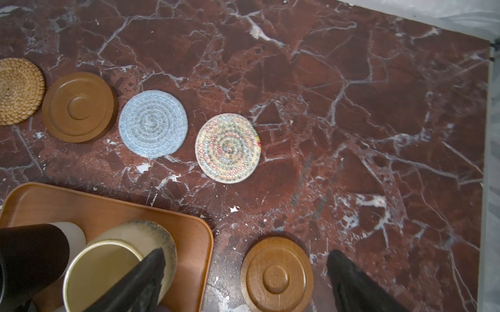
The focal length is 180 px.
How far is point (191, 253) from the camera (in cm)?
26.5
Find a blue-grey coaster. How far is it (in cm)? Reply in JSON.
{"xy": [153, 117], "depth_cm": 28.5}
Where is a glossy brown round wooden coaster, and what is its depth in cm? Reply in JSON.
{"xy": [276, 280], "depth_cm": 26.4}
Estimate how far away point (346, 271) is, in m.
0.076
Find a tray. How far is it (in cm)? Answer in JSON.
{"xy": [37, 203], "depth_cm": 26.6}
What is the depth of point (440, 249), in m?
0.283
